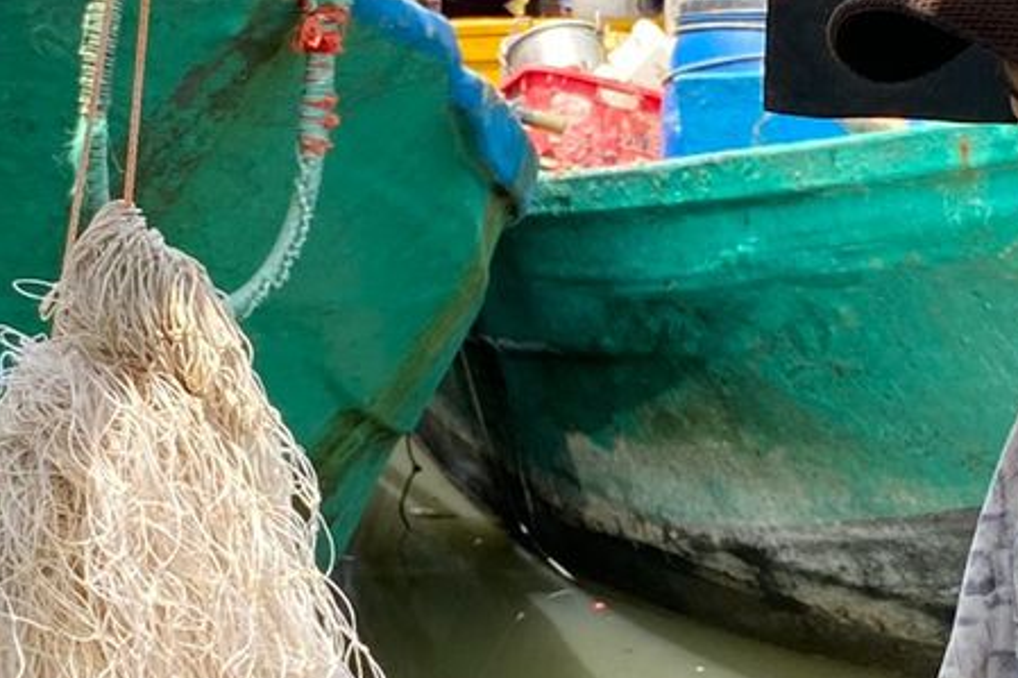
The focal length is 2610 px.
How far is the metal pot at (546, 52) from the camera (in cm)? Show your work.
Endpoints: (500, 53), (604, 41)
Actual span ≈ 35.8 cm
Span in pixels = √((604 − 500)² + (53 − 41)²) = 105 px
Depth = focal length × actual span / span in pixels = 2610 × 35.8 / 105 = 889.9 cm
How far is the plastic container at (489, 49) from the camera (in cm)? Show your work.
Endpoints: (450, 22), (534, 22)
Actual span ≈ 31.7 cm
Span in pixels = 534 − 450 = 84 px
Depth = focal length × actual span / span in pixels = 2610 × 31.7 / 84 = 985.0 cm
